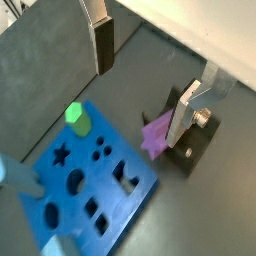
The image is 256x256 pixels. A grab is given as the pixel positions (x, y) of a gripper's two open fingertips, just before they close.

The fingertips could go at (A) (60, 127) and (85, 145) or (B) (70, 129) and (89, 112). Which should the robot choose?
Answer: B

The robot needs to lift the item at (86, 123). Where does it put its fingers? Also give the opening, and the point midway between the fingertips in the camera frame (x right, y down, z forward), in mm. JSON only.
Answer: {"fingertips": [[69, 134], [90, 109]], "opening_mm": 62, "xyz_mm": [-100, -12, 354]}

